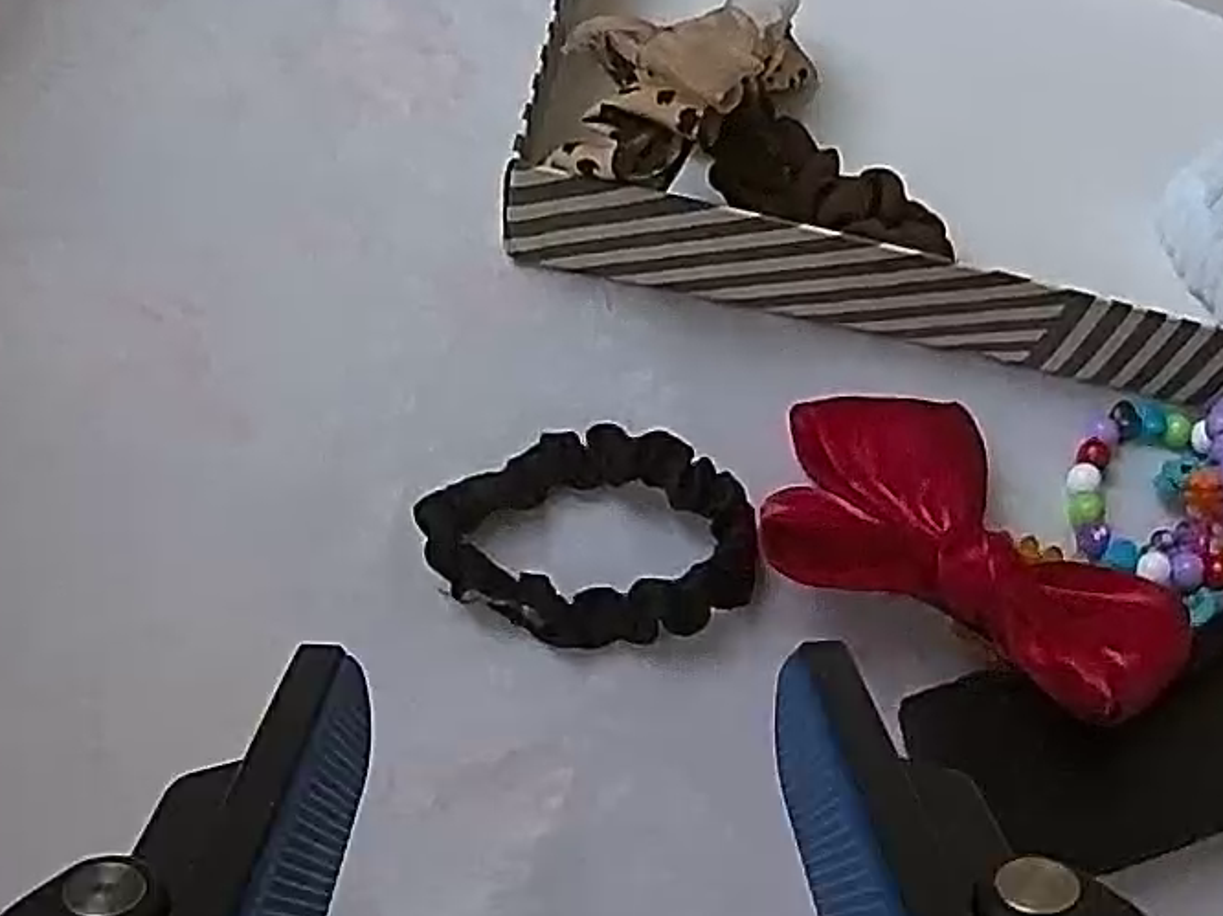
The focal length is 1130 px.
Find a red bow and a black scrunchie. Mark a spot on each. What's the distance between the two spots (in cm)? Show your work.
Red bow: pixel (886, 513), depth ≈ 24.1 cm
Black scrunchie: pixel (570, 463), depth ≈ 25.8 cm
Offset across the image ≈ 7.0 cm
Depth offset = 25.8 - 24.1 = 1.7 cm
Straight-line distance = √(offset across the image² + depth offset²) = √(7.0² + 1.7²) = 7.2 cm
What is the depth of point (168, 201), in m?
0.30
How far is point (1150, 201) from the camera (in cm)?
34.2
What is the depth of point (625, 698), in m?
0.24
